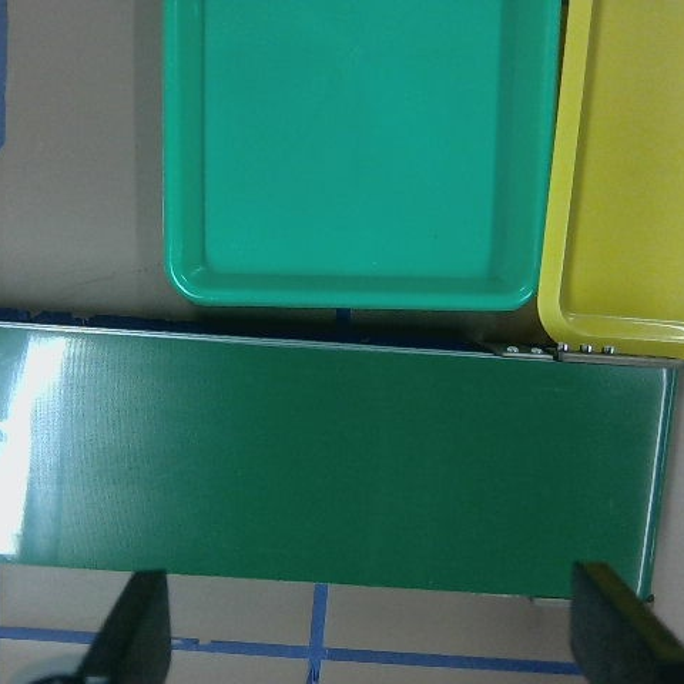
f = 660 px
Q: Are my fingertips within 20 centimeters of the green tray at x=359, y=143?
A: nope
